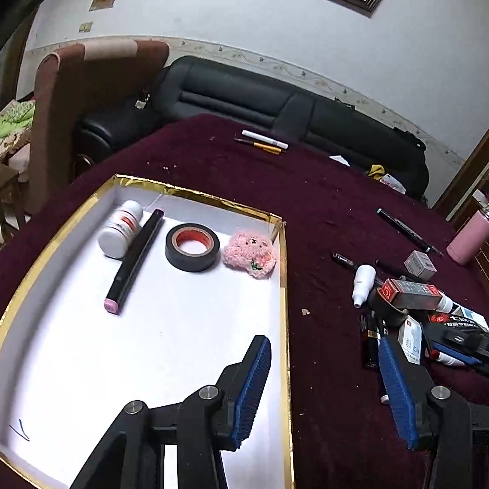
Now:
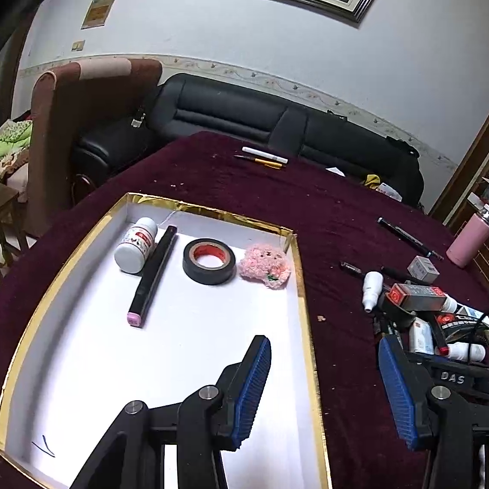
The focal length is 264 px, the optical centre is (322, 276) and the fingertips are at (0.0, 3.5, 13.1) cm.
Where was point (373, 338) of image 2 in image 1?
[360, 336]
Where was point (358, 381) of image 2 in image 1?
[342, 380]
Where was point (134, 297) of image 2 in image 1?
[112, 283]
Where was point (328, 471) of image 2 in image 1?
[292, 476]
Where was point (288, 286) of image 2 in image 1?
[272, 276]
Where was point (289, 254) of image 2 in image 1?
[276, 242]
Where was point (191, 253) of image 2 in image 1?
[174, 239]
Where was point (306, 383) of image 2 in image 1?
[279, 381]
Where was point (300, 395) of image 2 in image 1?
[272, 394]
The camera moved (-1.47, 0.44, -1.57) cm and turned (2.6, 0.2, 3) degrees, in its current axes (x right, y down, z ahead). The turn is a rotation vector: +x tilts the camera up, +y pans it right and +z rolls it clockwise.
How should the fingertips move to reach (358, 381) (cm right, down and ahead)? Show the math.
In image 1: (342, 380)
Lens distortion: too large to triangulate
Estimated depth ≈ 24.8 cm
Right of the camera ≈ 3.6 cm
Down from the camera ≈ 10.5 cm
From the fingertips = (right, down, depth) − fingertips = (3.6, 10.5, 24.8) − (0.0, 3.5, 13.1) = (3.6, 7.0, 11.7) cm
Between the fingers? no
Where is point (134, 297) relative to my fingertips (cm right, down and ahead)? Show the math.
In image 1: (112, 283)
Lens distortion: too large to triangulate
Estimated depth ≈ 18.8 cm
Right of the camera ≈ -16.6 cm
Down from the camera ≈ 1.9 cm
From the fingertips = (right, down, depth) − fingertips = (-16.6, 1.9, 18.8) − (0.0, 3.5, 13.1) = (-16.6, -1.6, 5.7) cm
Between the fingers? no
